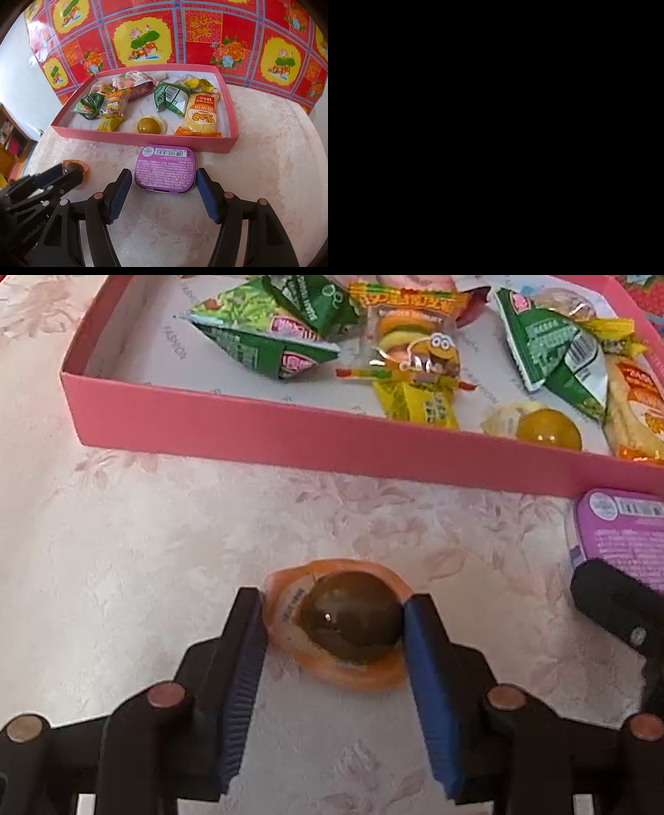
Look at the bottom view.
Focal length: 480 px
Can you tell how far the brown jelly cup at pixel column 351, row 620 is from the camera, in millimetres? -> about 116 mm
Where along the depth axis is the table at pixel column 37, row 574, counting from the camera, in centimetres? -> about 12.1 cm
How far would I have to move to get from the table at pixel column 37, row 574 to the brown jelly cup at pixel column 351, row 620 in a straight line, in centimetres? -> about 9.1 cm
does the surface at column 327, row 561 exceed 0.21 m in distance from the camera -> no
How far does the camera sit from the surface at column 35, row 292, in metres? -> about 0.174 m
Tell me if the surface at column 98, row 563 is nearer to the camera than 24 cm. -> yes
